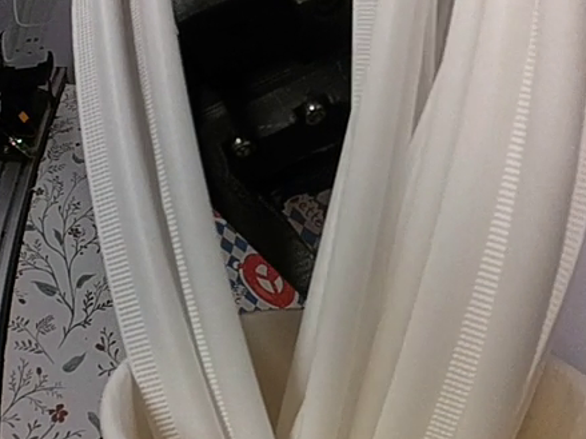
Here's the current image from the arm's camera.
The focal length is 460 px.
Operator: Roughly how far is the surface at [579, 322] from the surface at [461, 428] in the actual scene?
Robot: 0.658 m.
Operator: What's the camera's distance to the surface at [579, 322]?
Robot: 0.574 m.
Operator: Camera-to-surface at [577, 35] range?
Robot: 0.061 m.
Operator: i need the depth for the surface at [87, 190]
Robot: 0.587 m.
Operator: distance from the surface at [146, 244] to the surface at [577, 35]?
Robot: 0.084 m.
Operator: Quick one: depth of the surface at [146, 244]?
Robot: 0.080 m.
